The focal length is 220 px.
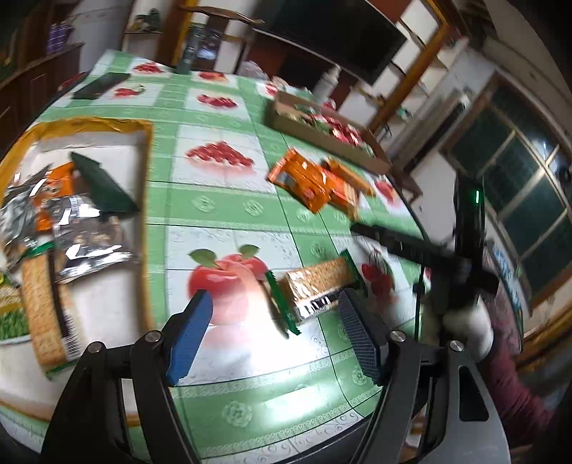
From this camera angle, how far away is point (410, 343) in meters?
0.065

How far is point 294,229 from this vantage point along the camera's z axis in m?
0.261

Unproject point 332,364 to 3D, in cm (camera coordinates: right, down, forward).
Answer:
(5.4, 12.3, 17.8)

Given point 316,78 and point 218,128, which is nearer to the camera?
point 218,128

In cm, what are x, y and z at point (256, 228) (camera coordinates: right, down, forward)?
(-2.0, -0.6, 23.8)

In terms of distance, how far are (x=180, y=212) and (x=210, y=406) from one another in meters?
0.178

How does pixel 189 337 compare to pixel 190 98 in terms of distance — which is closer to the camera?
pixel 189 337

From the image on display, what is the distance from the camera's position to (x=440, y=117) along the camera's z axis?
1886 millimetres

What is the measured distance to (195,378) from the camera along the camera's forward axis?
129 millimetres

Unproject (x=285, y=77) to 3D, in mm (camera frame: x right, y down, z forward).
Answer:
(83, -1281, 1466)

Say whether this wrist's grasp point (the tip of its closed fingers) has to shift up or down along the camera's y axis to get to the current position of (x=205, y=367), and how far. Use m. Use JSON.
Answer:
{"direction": "down", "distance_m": 0.065}

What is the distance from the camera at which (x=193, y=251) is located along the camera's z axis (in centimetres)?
19.0

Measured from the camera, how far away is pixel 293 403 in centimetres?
14.3

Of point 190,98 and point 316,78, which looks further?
point 316,78

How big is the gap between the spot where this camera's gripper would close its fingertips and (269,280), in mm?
70

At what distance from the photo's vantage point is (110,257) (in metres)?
0.128

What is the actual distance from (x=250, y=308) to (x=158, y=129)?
281 mm

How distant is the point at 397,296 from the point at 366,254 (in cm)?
7.8

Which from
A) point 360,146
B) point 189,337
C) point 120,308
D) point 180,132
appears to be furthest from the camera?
point 360,146

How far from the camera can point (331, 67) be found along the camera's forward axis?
4.753ft

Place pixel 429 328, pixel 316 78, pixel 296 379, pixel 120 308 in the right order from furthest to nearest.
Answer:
pixel 316 78
pixel 429 328
pixel 296 379
pixel 120 308

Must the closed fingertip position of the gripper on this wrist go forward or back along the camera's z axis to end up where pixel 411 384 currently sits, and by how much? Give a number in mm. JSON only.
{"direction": "back", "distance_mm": 85}

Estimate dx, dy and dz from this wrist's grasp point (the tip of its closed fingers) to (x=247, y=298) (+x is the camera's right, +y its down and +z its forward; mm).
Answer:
(-24, 22, 56)

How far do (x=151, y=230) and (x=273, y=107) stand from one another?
383 millimetres

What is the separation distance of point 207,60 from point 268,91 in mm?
637

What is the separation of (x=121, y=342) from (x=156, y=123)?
30.7 cm

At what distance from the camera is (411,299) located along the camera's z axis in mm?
282
